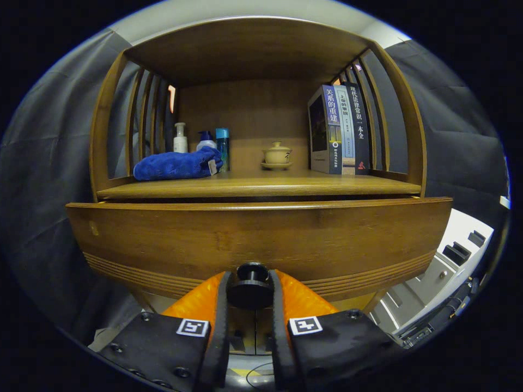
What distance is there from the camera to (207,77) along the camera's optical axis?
531mm

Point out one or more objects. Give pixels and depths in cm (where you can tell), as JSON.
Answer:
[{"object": "small lidded teacup", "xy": [277, 155], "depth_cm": 55.1}, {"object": "blue towel", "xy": [177, 165]}, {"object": "white pump bottle", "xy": [180, 139], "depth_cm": 58.8}, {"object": "white cabinet", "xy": [447, 262]}, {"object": "blue can", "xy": [221, 143], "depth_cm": 59.5}]

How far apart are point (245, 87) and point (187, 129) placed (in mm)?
305

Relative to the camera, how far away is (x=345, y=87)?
0.36 metres

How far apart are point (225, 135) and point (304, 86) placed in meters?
0.39

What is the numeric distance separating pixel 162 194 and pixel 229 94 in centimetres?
60.9

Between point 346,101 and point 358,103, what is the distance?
3.7cm

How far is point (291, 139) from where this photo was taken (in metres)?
0.62

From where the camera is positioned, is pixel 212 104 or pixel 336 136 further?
pixel 212 104

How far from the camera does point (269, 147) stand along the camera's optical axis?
0.64 meters

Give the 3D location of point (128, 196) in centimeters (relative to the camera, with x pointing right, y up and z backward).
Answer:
(-17.4, 0.3, -18.9)

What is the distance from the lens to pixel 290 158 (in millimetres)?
638

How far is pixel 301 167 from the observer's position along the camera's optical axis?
2.113 feet

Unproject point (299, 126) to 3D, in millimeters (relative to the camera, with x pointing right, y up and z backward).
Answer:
(145, 296, -609)

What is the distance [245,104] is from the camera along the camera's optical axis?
0.60 m

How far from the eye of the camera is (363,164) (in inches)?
15.81

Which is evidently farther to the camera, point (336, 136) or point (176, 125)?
point (176, 125)

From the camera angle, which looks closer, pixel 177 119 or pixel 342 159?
pixel 342 159
